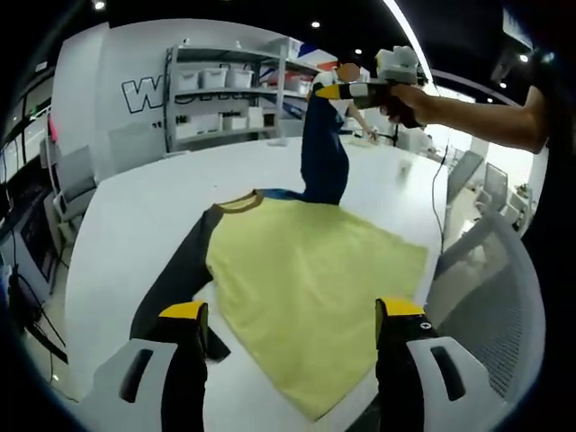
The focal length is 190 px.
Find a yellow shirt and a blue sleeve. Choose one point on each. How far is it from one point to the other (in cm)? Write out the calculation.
Yellow shirt: pixel (310, 278), depth ≈ 27.4 cm
Blue sleeve: pixel (321, 153), depth ≈ 36.8 cm
Gap in the image plane ≈ 22.1 cm
Depth gap = 36.8 − 27.4 = 9.4 cm
Straight-line distance = √(gap in the image plane² + depth gap²) = √(22.1² + 9.4²) = 24.0 cm
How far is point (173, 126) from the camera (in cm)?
160.2
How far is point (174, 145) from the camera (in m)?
1.675
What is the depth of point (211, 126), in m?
2.071
